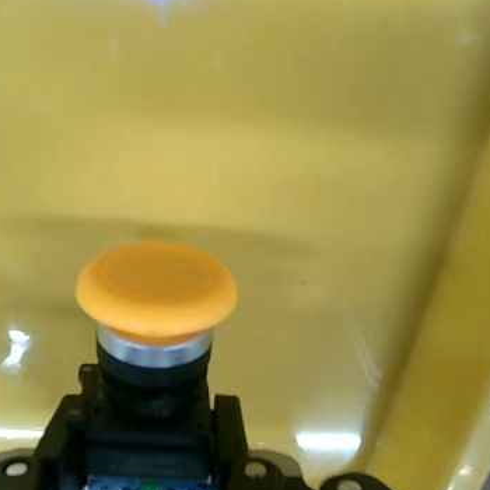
To keep the part of the yellow tray at pixel (359,95) in view, which half of the photo should you cover, the left or right? left
Which direction, left or right, would a camera pan that heads toward the yellow-orange cap at pixel (160,293)? left
